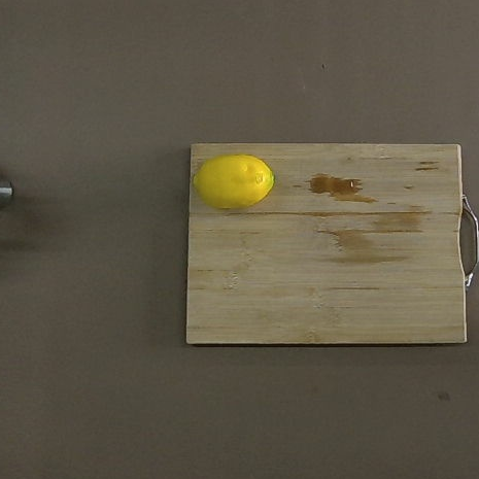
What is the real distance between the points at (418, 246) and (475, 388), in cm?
18.5
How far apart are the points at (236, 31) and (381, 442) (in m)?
0.54
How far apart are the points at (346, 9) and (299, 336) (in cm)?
42.2
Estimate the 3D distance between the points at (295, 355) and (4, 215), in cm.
39.5
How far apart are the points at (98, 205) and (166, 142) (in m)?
0.12
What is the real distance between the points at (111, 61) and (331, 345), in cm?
45.1
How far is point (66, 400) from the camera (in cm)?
84.7
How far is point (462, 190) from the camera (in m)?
0.88
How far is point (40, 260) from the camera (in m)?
0.86
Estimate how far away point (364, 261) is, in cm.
85.2
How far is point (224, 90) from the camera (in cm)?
89.9
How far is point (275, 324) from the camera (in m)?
0.84
